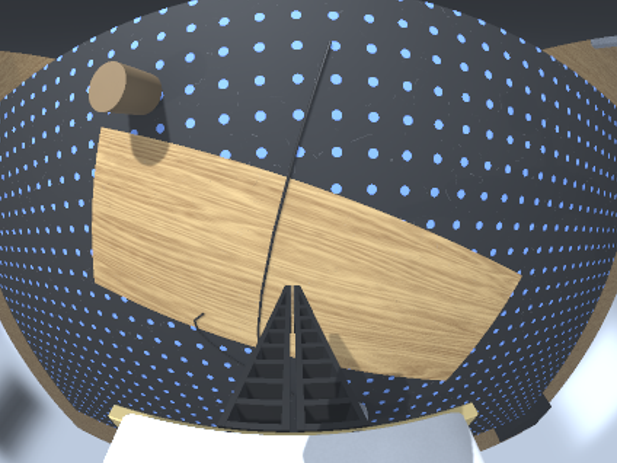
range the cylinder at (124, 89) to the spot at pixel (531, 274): 0.526 m
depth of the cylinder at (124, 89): 0.144 m
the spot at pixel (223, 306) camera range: 0.279 m
